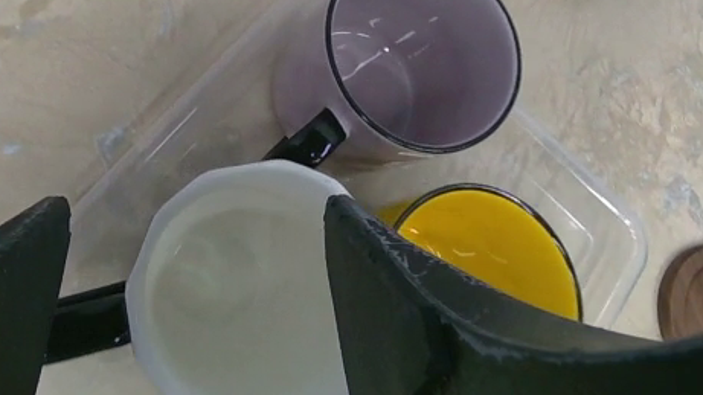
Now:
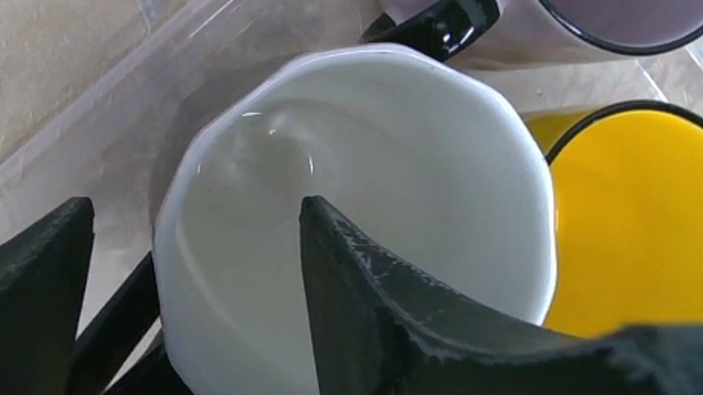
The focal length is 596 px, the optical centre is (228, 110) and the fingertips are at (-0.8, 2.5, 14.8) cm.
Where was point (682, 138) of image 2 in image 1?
[490, 205]
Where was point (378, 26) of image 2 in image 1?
[277, 147]
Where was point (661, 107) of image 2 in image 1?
[467, 187]
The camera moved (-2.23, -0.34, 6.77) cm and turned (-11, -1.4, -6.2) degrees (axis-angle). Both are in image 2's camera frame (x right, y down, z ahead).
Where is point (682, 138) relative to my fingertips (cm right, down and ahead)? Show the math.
Match in image 1: (490, 205)
Lens distortion: small
With the camera's turn undone = (490, 205) rotated by (11, 1.4, 6.2) degrees = (497, 119)
Parallax in x = 497 − 682 = -185 px
Pixels from centre = 497 − 228 = 269 px
Depth = (focal length × move right − pixels from centre × move ahead) ÷ parallax = (596 × (-2.23) − 269 × 6.77) ÷ (-185) = (-1329.08 − 1821.13) ÷ (-185) = -3150.21 ÷ (-185) = 17.0 cm
Right of the camera ≈ 13.2 cm
Down from the camera ≈ 0.8 cm
Offset = (right, down, depth) − fingertips = (13.2, 0.8, 17.0) − (-0.8, 2.5, 14.8) = (14.0, -1.7, 2.2) cm
Would the fingertips close on that exact spot? no
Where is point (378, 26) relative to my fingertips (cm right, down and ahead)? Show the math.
Match in image 1: (277, 147)
Lens distortion: small
With the camera's turn undone = (277, 147) rotated by (11, 1.4, 6.2) degrees = (294, 38)
Parallax in x = 294 − 378 = -84 px
Pixels from centre = 294 − 228 = 66 px
Depth = (focal length × move right − pixels from centre × move ahead) ÷ parallax = (596 × (-2.23) − 66 × 6.77) ÷ (-84) = (-1329.08 − 446.82) ÷ (-84) = -1775.9 ÷ (-84) = 21.1 cm
Right of the camera = (x − centre x) × depth ÷ focal length = (378 − 228) × 21.1 ÷ 596 = 5.3 cm
Down from the camera = (y − centre y) × depth ÷ focal length = (26 − 110) × 21.1 ÷ 596 = -3.0 cm
Offset = (right, down, depth) − fingertips = (5.3, -3.0, 21.1) − (-0.8, 2.5, 14.8) = (6.1, -5.5, 6.3) cm
Would the fingertips close on that exact spot? no
